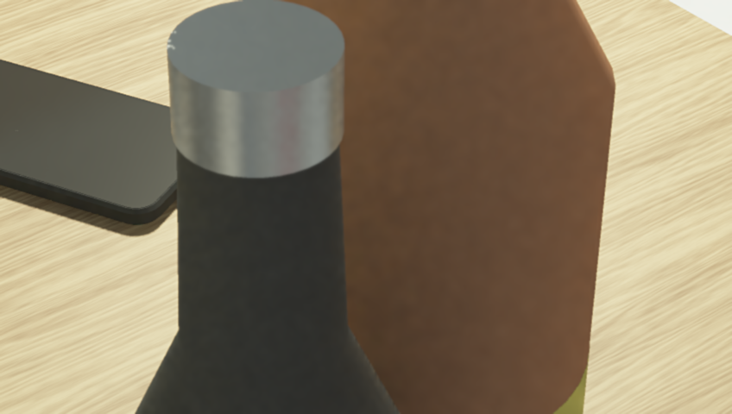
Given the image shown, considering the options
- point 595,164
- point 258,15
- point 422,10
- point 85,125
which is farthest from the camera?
point 85,125

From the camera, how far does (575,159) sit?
0.430 metres

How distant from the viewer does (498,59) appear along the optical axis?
41.6 cm

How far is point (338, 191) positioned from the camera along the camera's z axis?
0.346 metres

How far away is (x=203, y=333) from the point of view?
1.162ft

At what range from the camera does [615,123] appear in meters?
0.855

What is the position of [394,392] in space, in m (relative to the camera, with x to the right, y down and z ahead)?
(0.006, 0.043, 0.452)

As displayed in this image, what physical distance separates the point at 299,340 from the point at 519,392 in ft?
0.391

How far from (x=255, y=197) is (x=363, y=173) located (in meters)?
0.087

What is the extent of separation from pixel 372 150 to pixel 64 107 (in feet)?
1.476

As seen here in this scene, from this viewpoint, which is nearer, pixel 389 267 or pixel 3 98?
pixel 389 267

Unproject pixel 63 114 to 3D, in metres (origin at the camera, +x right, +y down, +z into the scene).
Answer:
(-0.130, -0.040, 0.842)

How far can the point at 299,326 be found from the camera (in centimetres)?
35.1

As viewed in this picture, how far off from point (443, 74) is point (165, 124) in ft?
1.428

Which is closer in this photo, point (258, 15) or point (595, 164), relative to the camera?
point (258, 15)

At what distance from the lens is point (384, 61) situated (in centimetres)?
41.4

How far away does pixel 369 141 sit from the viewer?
1.369 ft

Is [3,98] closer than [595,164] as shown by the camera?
No

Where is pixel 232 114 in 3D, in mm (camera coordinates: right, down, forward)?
(-22, -15, 323)

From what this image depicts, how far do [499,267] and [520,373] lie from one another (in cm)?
3.4

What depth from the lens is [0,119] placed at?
2.750 feet

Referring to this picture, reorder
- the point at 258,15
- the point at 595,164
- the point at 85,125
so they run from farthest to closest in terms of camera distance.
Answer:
the point at 85,125
the point at 595,164
the point at 258,15
